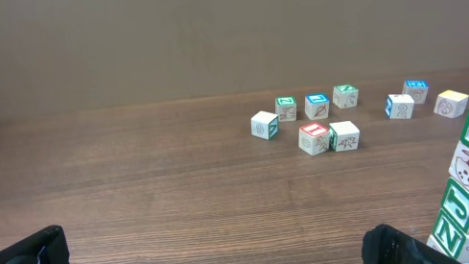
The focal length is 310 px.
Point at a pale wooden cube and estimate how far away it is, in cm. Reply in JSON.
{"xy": [452, 102], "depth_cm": 46.0}
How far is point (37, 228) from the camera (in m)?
0.347
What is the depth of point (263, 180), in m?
0.385
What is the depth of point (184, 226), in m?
0.330
